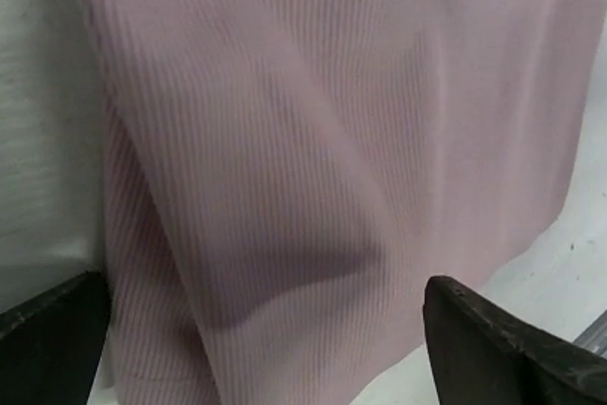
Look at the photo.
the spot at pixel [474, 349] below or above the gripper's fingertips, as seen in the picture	Below
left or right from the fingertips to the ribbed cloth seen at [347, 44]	Right
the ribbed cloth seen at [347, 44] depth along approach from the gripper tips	4.5 centimeters
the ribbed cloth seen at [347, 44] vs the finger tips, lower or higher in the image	Higher
